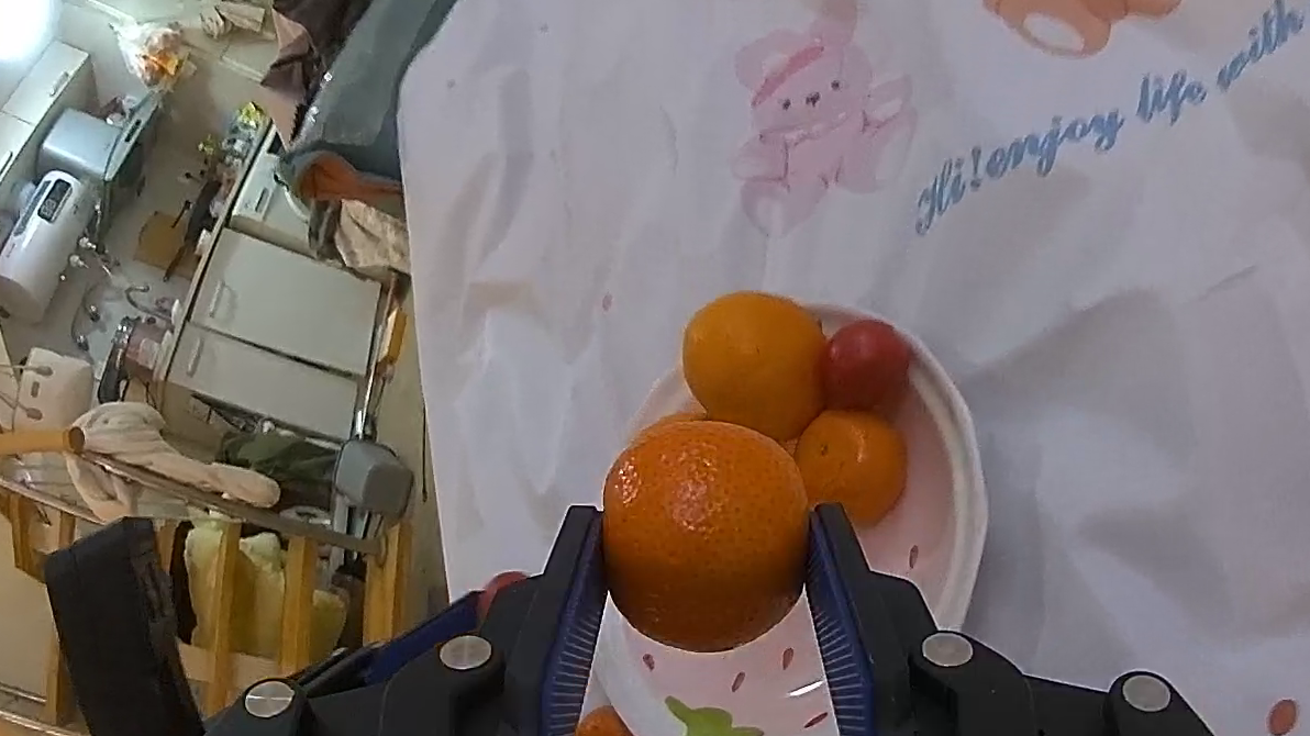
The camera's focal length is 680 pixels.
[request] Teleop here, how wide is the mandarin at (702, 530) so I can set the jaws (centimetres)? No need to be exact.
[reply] 3 cm
